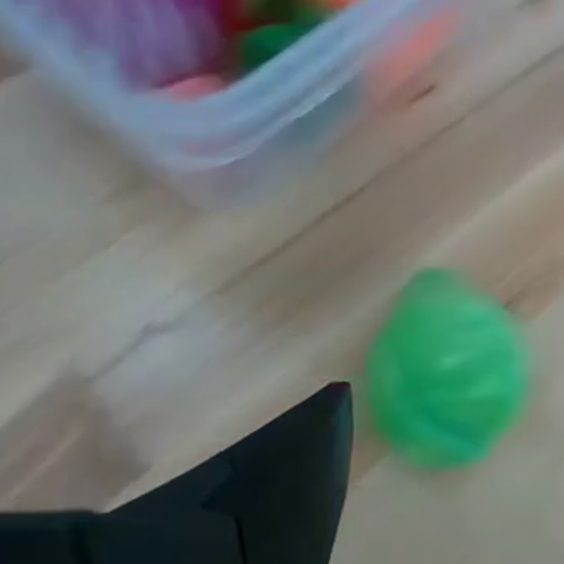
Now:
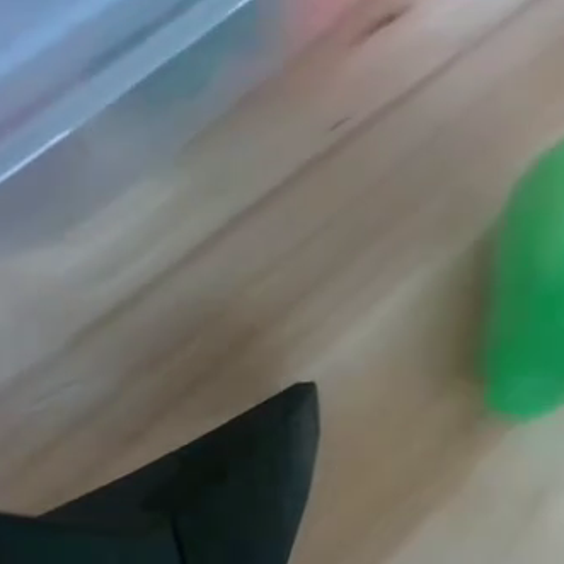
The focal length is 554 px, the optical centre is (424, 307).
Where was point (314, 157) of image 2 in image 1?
[381, 173]
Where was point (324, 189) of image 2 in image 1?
[387, 191]
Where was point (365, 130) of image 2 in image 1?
[411, 157]
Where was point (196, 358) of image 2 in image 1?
[313, 283]
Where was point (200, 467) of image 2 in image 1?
on the gripper
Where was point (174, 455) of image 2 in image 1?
on the gripper
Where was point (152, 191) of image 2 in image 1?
[291, 191]
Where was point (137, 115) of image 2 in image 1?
[284, 151]
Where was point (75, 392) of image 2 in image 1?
[249, 297]
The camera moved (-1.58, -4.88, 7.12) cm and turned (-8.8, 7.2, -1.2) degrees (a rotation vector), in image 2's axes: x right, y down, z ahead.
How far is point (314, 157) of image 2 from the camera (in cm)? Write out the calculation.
In image 1: (381, 173)
Lens distortion: small
Corrected for the turn = (381, 173) rotated by (8.8, -7.2, 1.2) degrees = (310, 73)
Shift in y = 73 - 157 = -84 px
Pixels from centre = 73 - 307 = -234 px
Depth = (focal length * move down - pixels from centre * move ahead) / shift = (554 * (-4.88) - (-234) * 7.12) / (-84) = (-2703.52 - (-1666.08)) / (-84) = -1037.44 / (-84) = 12.4 cm
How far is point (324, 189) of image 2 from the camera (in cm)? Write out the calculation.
In image 1: (387, 191)
Lens distortion: small
Corrected for the turn = (387, 191) rotated by (8.8, -7.2, 1.2) degrees = (316, 94)
Shift in y = 94 - 189 = -95 px
Pixels from centre = 94 - 307 = -213 px
Depth = (focal length * move down - pixels from centre * move ahead) / shift = (554 * (-4.88) - (-213) * 7.12) / (-95) = (-2703.52 - (-1516.56)) / (-95) = -1186.96 / (-95) = 12.5 cm
